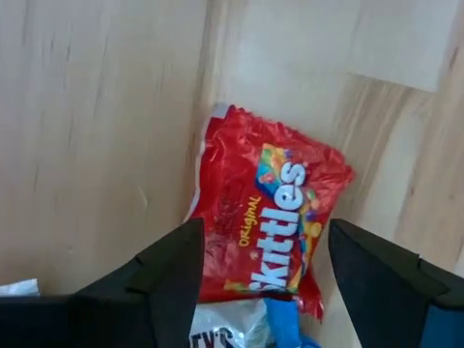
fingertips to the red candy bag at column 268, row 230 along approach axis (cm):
0.6
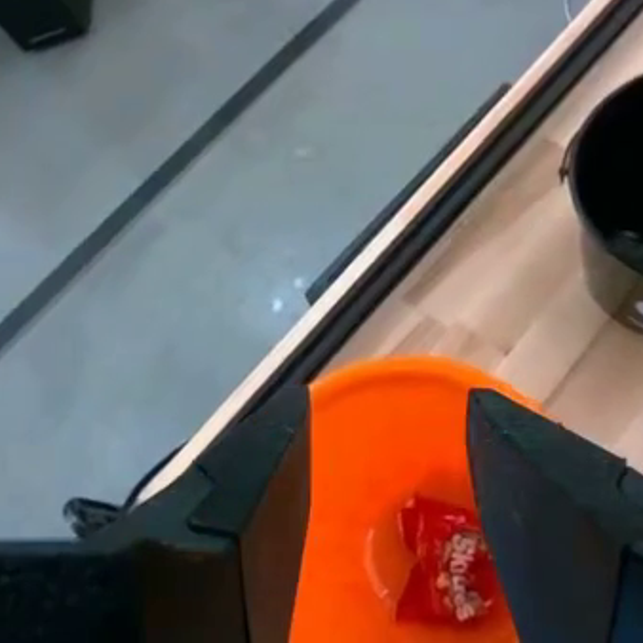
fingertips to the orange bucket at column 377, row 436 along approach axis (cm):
21.3
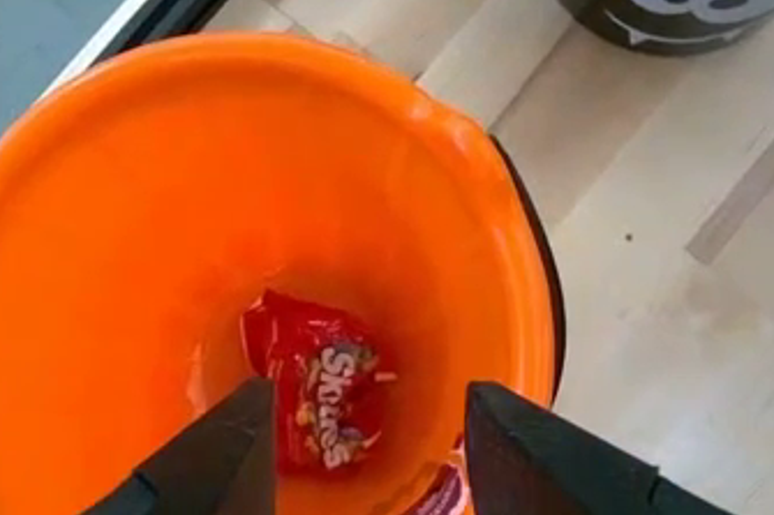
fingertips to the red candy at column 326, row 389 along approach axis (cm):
16.4
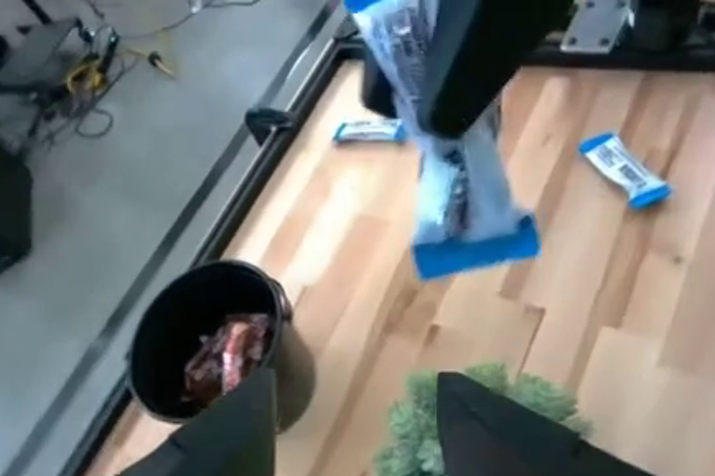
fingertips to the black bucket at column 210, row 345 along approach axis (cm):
35.5
